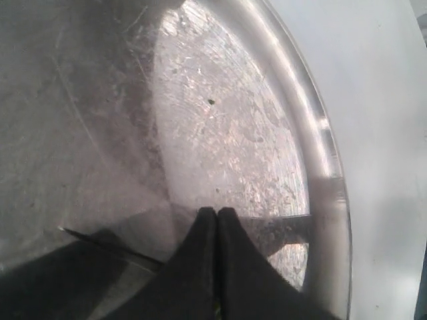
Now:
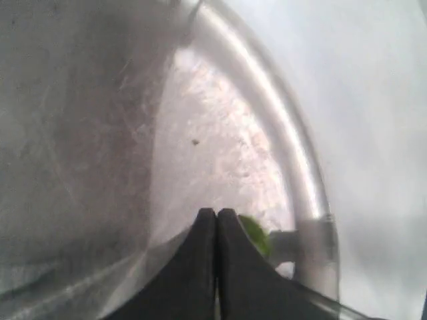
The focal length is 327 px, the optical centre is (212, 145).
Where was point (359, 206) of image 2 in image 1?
[367, 182]
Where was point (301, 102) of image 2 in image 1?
[313, 72]
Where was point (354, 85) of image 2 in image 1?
[361, 59]
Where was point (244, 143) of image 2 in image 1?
[258, 112]
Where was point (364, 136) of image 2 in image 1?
[371, 111]
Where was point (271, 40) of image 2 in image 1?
[283, 3]
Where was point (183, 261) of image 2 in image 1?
on the gripper
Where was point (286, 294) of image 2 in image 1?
on the gripper
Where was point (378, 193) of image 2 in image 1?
[383, 170]
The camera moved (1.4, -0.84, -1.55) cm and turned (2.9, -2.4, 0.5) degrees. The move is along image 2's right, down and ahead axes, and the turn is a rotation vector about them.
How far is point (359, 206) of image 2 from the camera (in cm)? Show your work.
In image 1: (367, 182)
Lens distortion: small
Corrected for the turn = (367, 182) rotated by (-2.9, 2.4, -0.5) degrees = (386, 198)
Shift in x = 386 - 359 = 27 px
Pixels from centre = 386 - 212 = 174 px
Depth = (focal length × move right - pixels from centre × move ahead) / shift = (327 × 1.4 - 174 × (-1.55)) / 27 = (457.8 - (-269.7)) / 27 = 727.5 / 27 = 26.9 cm
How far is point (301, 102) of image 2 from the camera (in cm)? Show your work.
In image 1: (313, 72)
Lens distortion: small
Corrected for the turn = (313, 72) rotated by (-2.9, 2.4, -0.5) degrees = (327, 87)
Shift in x = 327 - 301 = 26 px
Pixels from centre = 327 - 212 = 115 px
Depth = (focal length × move right - pixels from centre × move ahead) / shift = (327 × 1.4 - 115 × (-1.55)) / 26 = (457.8 - (-178.25)) / 26 = 636.05 / 26 = 24.5 cm
